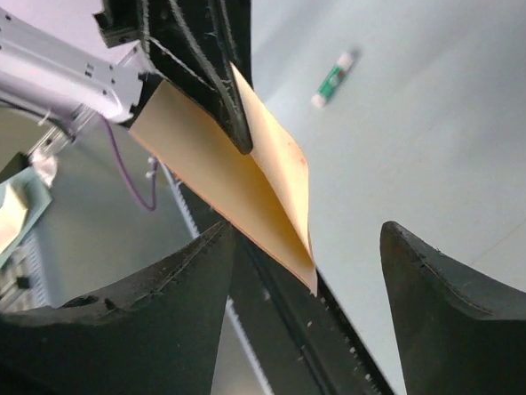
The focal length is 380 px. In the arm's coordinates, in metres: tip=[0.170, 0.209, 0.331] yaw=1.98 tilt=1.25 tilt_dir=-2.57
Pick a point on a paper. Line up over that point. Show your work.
Paper: pixel (252, 185)
Where the gripper would land: (440, 282)
Error right in the image ≈ -0.051 m
Error up in the image ≈ 0.035 m
Image right, in the arm's axes = (cos(yaw), sin(yaw)) = (cos(1.98), sin(1.98)) = (-0.398, 0.917)
Image up, in the arm's axes = (-sin(yaw), cos(yaw)) = (-0.917, -0.398)
Move = error right * image right + error up * image up = -0.051 * (-0.398, 0.917) + 0.035 * (-0.917, -0.398) = (-0.012, -0.061) m
Target = tip + move = (0.170, 0.209) + (-0.012, -0.061) = (0.158, 0.148) m
Length of the move = sqrt((-0.012)^2 + (-0.061)^2) = 0.062 m
Already lined up (within 0.02 m)? 0.062 >= 0.02, so no
